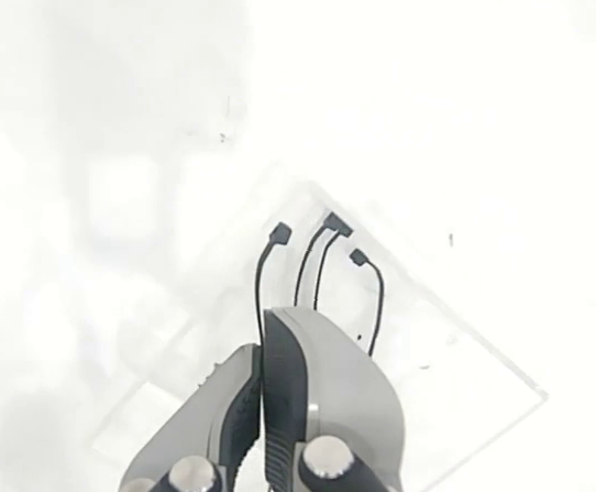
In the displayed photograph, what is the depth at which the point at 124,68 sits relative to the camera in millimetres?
135

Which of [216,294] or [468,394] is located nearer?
[216,294]

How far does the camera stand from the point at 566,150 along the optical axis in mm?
158

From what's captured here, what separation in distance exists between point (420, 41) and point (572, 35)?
0.041 m

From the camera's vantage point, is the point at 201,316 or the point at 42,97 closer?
the point at 42,97

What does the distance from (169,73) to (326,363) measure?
0.283 feet

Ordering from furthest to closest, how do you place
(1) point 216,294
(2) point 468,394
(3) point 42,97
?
1. (2) point 468,394
2. (1) point 216,294
3. (3) point 42,97

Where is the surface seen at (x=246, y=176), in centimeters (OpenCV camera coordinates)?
(-1.6, -1.8, 14.7)

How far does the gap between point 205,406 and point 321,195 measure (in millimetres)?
74

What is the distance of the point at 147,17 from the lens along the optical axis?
0.435ft

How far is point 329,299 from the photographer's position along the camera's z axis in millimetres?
161

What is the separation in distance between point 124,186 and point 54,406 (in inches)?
3.27

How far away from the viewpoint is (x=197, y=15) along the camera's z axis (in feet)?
0.440

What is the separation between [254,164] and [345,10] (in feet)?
0.143

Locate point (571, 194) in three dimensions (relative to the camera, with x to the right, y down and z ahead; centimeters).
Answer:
(8.2, -1.3, 16.3)

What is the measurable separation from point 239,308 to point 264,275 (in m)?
0.014

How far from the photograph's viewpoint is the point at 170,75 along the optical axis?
137 mm

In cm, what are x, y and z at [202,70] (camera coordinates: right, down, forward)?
(-2.6, -4.4, 13.8)

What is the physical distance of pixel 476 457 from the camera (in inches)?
7.51

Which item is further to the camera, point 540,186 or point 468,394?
point 468,394

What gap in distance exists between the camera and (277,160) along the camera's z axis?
0.481ft

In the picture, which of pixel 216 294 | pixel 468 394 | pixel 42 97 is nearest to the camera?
pixel 42 97

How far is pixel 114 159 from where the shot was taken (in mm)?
140
